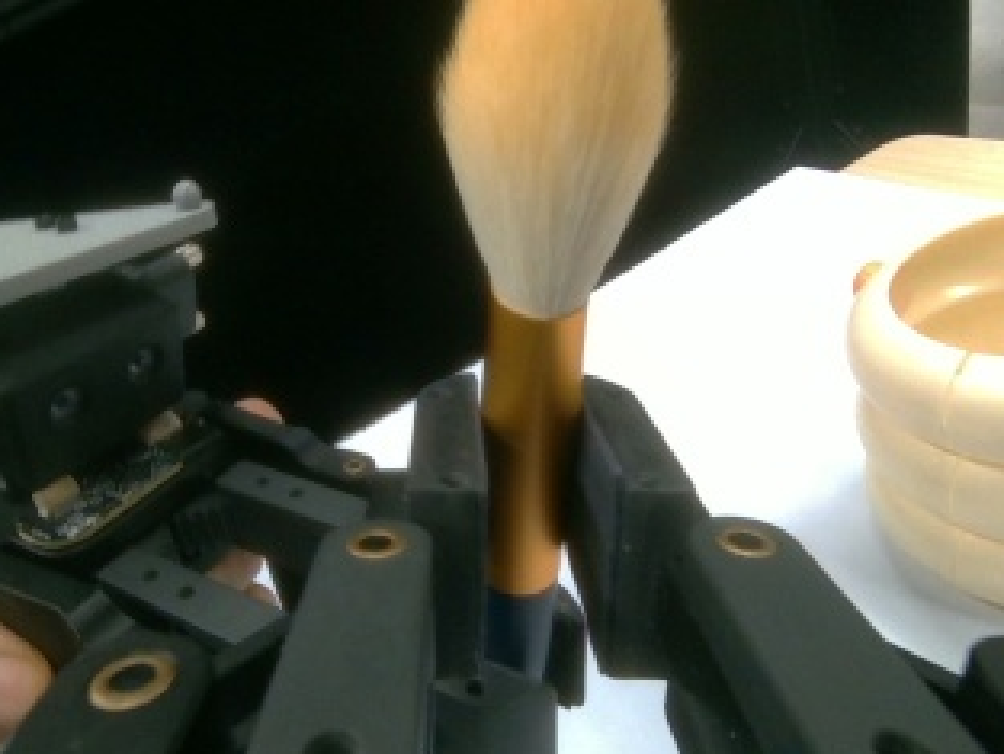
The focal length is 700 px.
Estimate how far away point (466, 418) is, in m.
0.092
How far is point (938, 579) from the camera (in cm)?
23.9
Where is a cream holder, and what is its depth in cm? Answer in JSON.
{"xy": [995, 428], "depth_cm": 17.9}
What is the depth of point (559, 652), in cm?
10.6
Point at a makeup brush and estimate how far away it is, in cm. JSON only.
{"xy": [556, 72], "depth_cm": 7.4}
